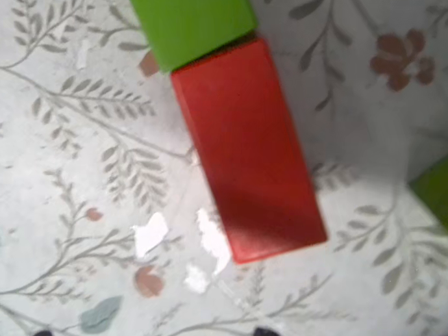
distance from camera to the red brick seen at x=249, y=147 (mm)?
124 millimeters
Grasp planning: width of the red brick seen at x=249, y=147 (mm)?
28 millimeters
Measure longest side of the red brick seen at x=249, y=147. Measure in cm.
5.8 centimeters
